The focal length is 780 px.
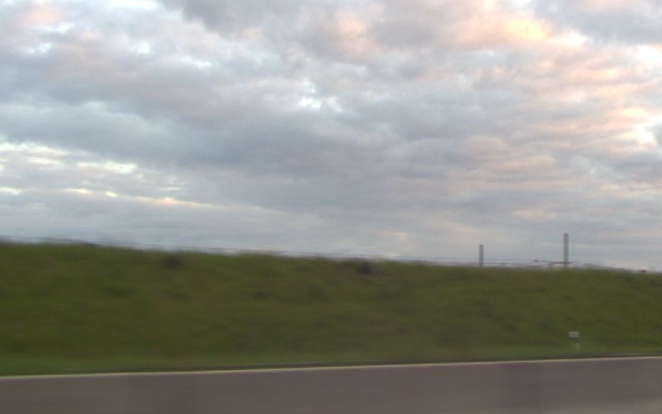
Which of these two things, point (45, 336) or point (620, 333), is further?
point (620, 333)

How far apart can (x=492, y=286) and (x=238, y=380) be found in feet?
104

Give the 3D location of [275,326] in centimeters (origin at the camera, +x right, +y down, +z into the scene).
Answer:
(-203, 433, 2943)

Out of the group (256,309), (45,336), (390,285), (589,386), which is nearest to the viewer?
(589,386)

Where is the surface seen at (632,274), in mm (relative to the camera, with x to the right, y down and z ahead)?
(17058, 3530, 42090)

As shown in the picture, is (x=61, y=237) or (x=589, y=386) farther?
(x=61, y=237)

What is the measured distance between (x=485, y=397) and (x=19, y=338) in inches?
843

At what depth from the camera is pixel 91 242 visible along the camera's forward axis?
3202 cm

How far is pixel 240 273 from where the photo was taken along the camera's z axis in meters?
32.5

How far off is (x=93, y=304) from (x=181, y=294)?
3.28 meters

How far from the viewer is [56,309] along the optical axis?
27.4 metres

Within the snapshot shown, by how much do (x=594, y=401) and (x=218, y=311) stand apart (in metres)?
22.9

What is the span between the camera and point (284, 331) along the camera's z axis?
96.1 ft

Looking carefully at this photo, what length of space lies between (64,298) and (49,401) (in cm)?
2332

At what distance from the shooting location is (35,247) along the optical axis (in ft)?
100

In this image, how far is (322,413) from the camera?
6690 mm

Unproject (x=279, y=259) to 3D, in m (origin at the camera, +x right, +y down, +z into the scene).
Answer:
(-2.16, 2.23, 34.20)

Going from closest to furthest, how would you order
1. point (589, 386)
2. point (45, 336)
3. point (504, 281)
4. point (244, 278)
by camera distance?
1. point (589, 386)
2. point (45, 336)
3. point (244, 278)
4. point (504, 281)

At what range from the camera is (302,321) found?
98.9ft

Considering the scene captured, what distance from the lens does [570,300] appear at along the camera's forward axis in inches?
1475

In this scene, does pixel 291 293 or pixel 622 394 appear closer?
pixel 622 394

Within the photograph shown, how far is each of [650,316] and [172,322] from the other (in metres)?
24.1

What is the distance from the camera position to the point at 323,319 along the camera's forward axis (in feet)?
101
